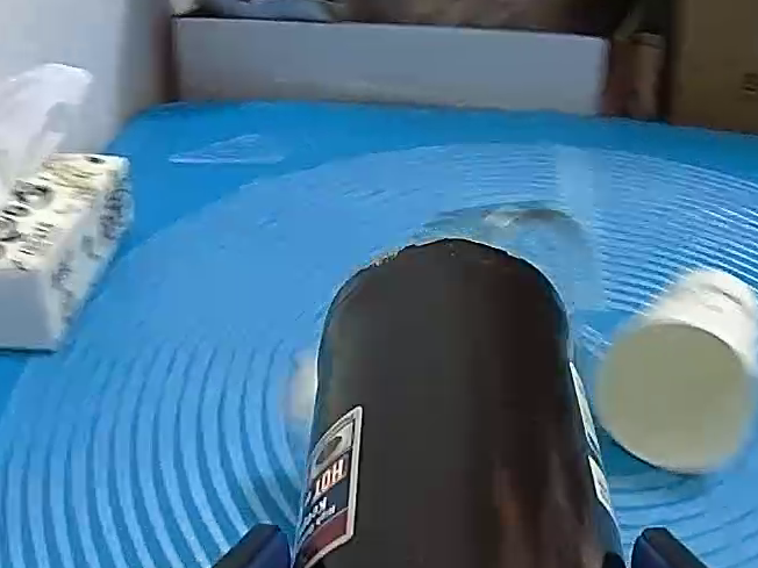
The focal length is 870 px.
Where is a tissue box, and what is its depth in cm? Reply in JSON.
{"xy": [7, 282], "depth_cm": 38.0}
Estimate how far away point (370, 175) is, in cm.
58.3
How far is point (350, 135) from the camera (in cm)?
64.3
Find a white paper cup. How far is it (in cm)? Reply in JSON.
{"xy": [679, 376], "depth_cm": 34.2}
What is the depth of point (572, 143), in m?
0.644
